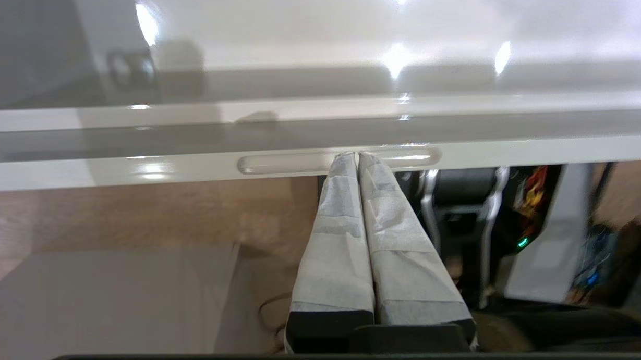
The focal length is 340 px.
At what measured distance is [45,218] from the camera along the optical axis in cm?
86.9

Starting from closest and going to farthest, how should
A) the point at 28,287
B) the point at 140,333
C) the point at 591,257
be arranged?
the point at 140,333
the point at 28,287
the point at 591,257

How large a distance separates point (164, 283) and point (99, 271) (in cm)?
18.9

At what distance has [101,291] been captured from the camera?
0.774m

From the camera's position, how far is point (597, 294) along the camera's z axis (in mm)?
1064

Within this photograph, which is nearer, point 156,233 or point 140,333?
point 140,333

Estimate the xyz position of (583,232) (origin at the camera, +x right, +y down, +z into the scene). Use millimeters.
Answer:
(537, 107, 675)

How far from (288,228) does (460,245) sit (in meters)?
0.439

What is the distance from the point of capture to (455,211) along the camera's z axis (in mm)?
686

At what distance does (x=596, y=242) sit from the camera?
0.993 metres

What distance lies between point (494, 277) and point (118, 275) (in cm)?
86.8

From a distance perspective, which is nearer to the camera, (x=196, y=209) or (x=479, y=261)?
(x=479, y=261)

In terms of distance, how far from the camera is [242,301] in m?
0.833

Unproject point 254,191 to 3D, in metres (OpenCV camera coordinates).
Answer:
(-0.170, 0.031, 0.869)

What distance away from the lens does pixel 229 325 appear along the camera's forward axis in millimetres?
730

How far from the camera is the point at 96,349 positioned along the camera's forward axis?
2.145 feet

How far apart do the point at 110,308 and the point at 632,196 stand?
1393 mm

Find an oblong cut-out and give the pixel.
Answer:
(283,164)
